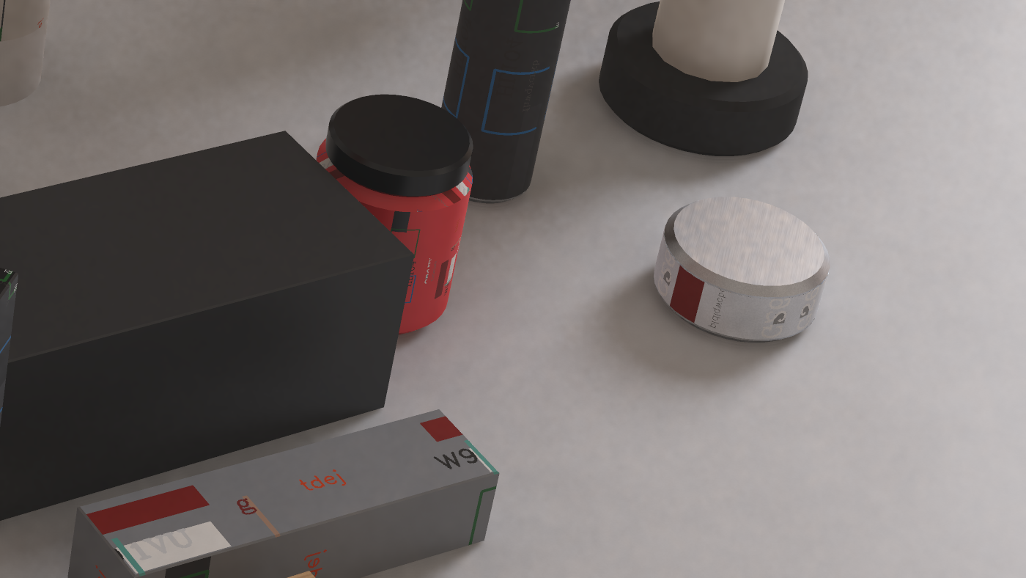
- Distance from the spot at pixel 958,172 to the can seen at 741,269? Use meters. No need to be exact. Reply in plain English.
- That's roughly 0.2 m.
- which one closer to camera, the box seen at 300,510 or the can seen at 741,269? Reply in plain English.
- The box is closer to the camera.
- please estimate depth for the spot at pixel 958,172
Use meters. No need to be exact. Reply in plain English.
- Depth: 1.9 m.
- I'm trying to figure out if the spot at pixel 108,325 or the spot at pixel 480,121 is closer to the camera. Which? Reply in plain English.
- It's the spot at pixel 108,325.
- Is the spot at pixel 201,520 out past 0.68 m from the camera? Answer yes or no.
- yes
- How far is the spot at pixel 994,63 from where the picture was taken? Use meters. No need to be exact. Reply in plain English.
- 2.0 m.
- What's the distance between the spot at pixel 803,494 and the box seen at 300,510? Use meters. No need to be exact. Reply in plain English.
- I'd say 0.3 m.
